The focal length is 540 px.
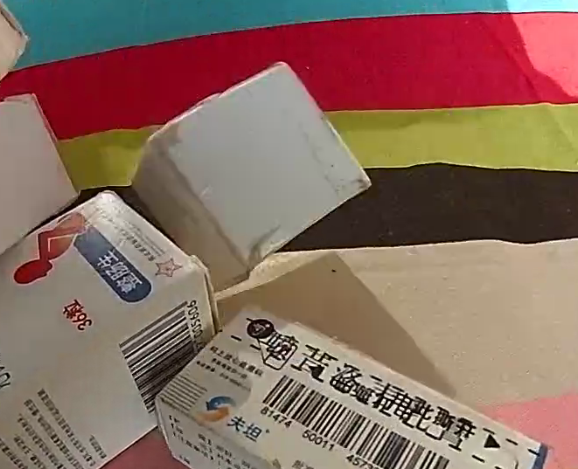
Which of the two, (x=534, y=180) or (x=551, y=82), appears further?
(x=551, y=82)

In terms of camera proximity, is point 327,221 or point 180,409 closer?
point 180,409

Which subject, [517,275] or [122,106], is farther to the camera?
[122,106]

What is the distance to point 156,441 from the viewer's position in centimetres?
11.7

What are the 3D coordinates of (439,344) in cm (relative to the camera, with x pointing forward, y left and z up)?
(12.9, -3.7, -2.6)

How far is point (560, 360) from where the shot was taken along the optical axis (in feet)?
0.406

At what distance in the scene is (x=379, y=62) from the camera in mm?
217

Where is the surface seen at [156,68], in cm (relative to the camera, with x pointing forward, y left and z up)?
(21.8, 5.4, 7.1)

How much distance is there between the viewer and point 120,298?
10.1cm

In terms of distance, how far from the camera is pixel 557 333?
0.428 ft

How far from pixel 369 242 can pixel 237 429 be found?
7.7 cm

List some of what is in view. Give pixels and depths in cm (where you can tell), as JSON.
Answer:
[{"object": "white medicine box", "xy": [51, 358], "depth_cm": 9.2}, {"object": "plain white cube", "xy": [247, 167]}]

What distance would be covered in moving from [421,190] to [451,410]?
0.300 ft

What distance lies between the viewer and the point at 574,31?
22.7cm

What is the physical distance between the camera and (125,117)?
0.671ft

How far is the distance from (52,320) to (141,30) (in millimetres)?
174

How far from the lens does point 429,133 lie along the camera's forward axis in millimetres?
199
